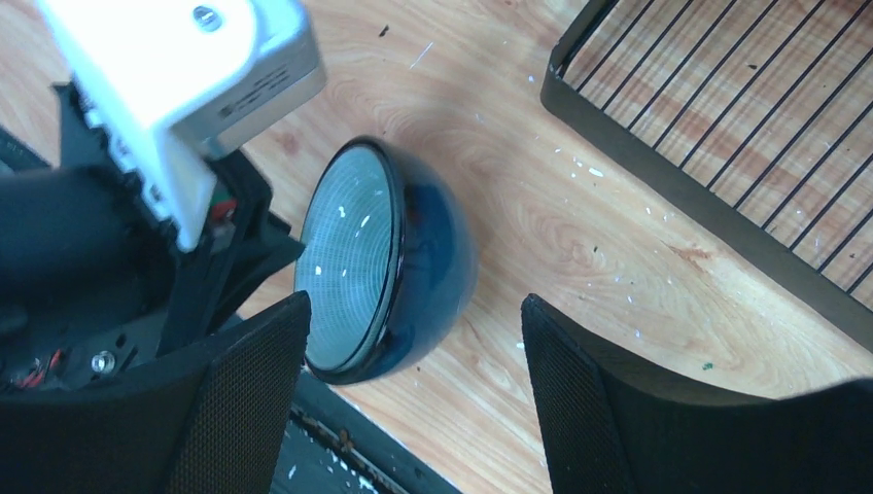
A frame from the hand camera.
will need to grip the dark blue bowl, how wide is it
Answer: Just about 10.0 cm.
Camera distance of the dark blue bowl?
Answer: Approximately 18.2 cm.
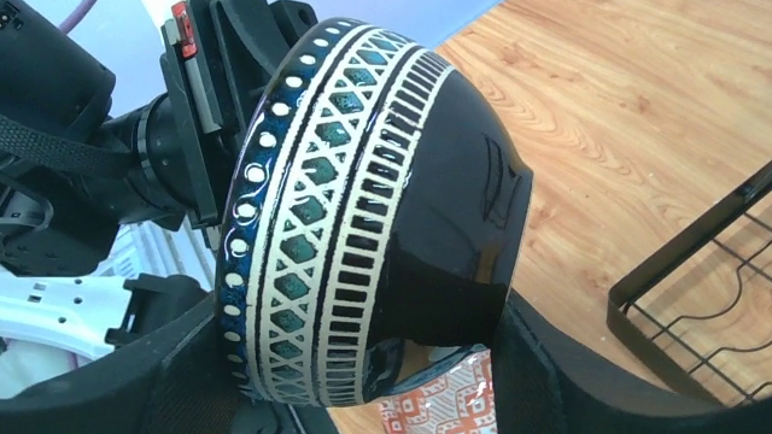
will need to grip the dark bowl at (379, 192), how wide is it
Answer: Just about 7.0 cm.
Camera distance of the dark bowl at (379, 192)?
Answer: Approximately 10.6 cm.
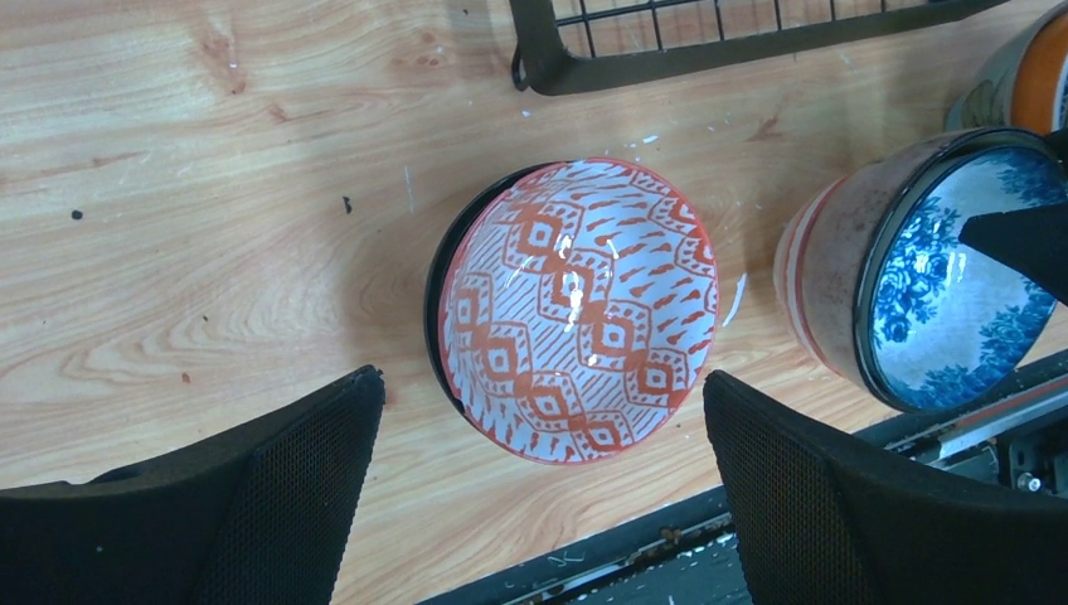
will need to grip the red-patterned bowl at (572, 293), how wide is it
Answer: Just about 11.8 cm.
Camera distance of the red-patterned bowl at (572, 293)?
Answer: Approximately 25.1 cm.
